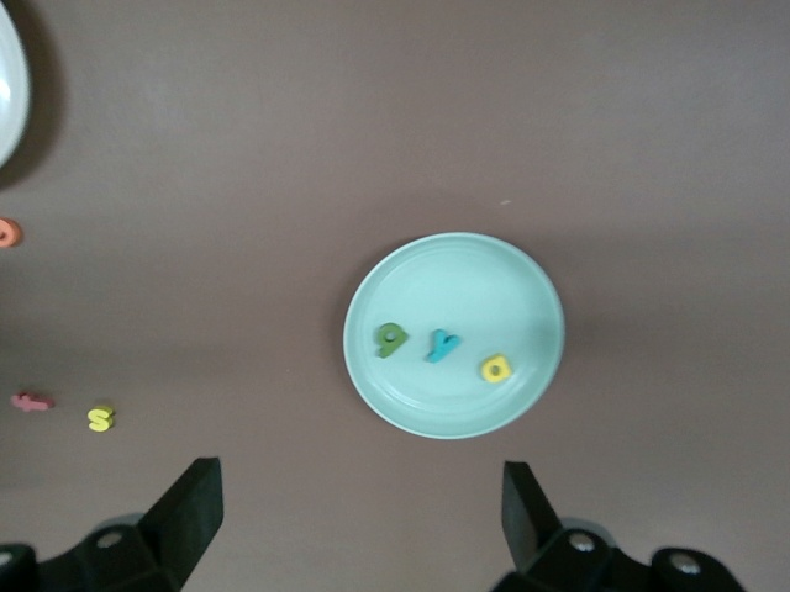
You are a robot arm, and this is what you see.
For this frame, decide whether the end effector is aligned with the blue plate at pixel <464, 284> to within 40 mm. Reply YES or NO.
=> NO.
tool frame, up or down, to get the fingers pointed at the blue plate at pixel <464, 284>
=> Up.
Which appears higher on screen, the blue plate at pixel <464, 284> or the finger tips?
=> The blue plate at pixel <464, 284>.
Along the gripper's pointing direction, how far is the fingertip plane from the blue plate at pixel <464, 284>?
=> Roughly 0.279 m.
